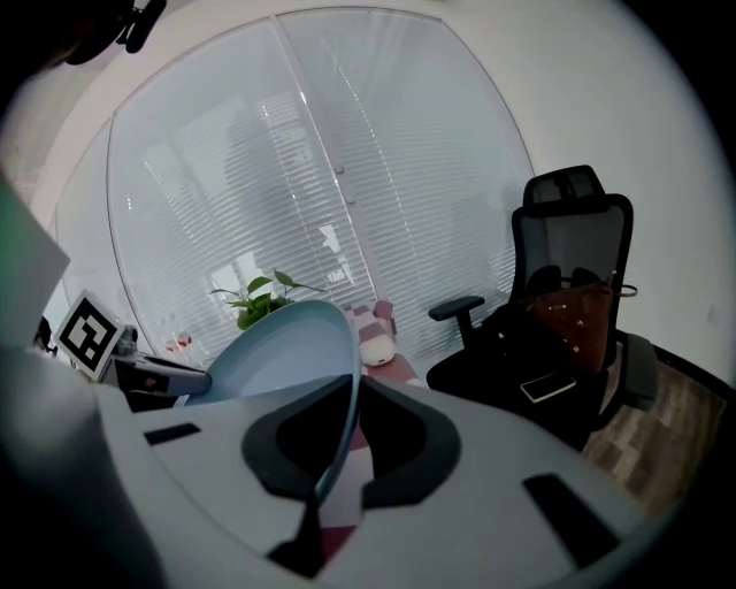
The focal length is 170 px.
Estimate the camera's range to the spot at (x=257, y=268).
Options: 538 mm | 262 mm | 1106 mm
538 mm
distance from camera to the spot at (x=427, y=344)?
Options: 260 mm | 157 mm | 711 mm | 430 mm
711 mm
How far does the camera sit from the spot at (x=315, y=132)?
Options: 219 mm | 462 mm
462 mm
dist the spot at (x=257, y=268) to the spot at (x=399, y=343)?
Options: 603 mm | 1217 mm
603 mm
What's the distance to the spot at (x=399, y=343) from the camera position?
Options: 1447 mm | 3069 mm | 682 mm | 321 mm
682 mm
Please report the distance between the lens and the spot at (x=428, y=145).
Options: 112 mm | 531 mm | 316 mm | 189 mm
531 mm
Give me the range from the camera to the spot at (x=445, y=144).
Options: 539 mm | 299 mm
539 mm
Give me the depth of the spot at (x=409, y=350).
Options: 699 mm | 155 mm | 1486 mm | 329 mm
699 mm
